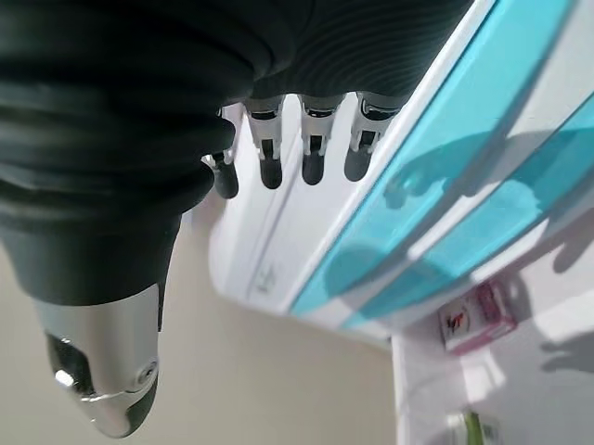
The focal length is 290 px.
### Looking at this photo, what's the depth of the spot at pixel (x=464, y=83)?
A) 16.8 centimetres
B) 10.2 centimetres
A

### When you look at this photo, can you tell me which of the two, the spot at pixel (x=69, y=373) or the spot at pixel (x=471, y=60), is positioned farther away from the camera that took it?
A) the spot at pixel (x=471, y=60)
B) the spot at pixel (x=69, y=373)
A

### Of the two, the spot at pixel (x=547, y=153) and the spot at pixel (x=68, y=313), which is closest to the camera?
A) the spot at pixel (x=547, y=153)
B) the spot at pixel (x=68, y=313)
B

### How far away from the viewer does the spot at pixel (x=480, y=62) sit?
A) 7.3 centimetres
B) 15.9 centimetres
B

